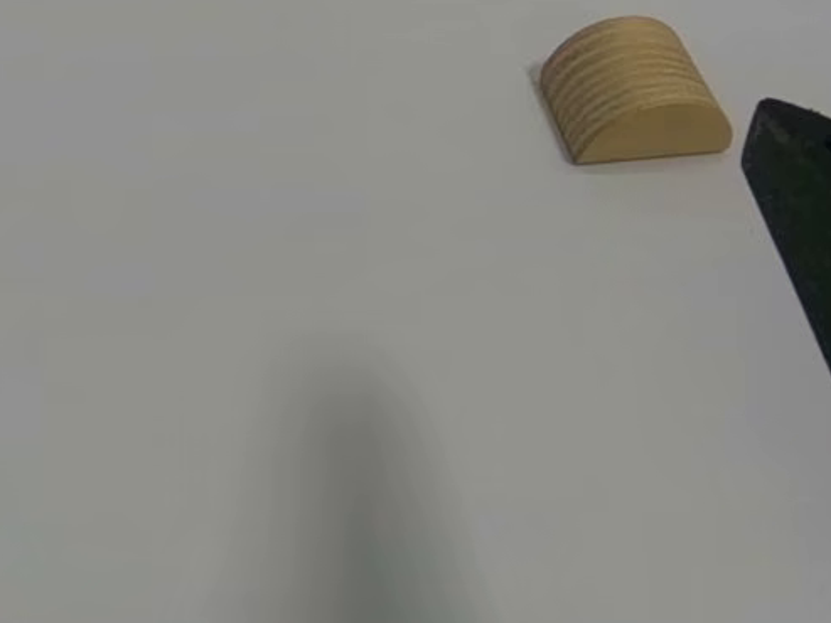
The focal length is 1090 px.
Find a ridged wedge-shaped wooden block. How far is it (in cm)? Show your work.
Pixel: (634, 91)
Opposite edges: (538, 97), (705, 82)
Span in pixels = √((705 - 538)² + (97 - 82)²) = 168 px
True span ≈ 3.7 cm
Depth = focal length · true span / span in pixels = 1090 · 3.7 / 168 = 24.0 cm
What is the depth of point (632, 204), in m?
0.234
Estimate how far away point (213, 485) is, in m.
0.190
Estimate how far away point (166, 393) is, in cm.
20.3
